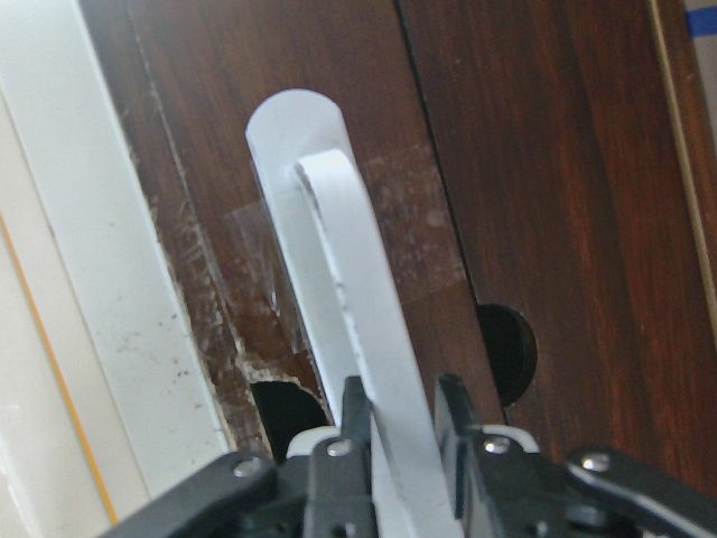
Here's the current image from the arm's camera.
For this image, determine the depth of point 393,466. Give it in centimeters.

13.9 cm

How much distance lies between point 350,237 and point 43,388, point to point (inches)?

4.1 in

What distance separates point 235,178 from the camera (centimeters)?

15.9 cm

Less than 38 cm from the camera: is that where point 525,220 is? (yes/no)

yes

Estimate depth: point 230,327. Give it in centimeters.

16.2 cm

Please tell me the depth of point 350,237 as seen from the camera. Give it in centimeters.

13.6 cm

